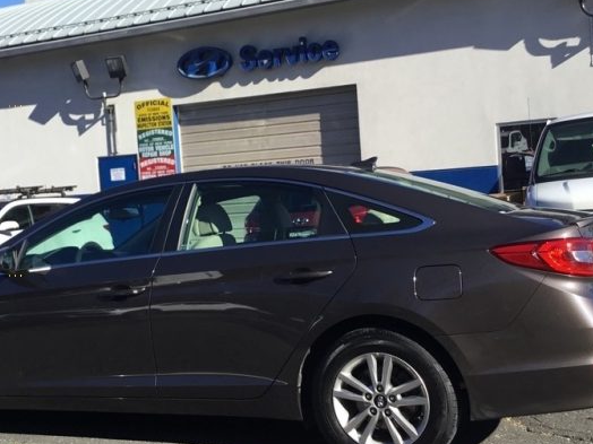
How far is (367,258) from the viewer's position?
424 cm

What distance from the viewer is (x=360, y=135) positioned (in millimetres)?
14990

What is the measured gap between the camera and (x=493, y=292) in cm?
406

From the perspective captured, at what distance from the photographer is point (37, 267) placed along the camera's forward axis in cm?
487

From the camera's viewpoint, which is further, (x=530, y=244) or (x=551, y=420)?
(x=551, y=420)

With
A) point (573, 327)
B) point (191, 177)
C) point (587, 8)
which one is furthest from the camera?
point (587, 8)

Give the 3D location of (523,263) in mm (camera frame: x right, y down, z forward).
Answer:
(1106, 205, 4067)

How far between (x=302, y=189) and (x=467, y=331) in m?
1.18

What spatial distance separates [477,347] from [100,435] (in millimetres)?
2475

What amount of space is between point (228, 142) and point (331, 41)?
290cm

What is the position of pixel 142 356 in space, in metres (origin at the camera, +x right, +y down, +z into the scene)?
(-0.88, 0.76, 4.56)

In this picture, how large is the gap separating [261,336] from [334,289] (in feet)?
1.55

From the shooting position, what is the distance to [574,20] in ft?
44.0

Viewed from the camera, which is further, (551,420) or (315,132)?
(315,132)

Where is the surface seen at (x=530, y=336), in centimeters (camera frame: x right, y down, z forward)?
(113, 55, 403)

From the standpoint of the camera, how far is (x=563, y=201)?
293 inches

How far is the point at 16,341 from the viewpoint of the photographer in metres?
4.80

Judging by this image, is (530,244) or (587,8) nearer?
(530,244)

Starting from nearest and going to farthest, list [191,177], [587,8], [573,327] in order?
[573,327] → [191,177] → [587,8]

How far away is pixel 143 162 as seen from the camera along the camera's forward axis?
1674 cm

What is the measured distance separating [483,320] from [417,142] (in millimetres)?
10845

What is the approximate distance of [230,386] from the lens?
4416 mm

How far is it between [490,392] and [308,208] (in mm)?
1341
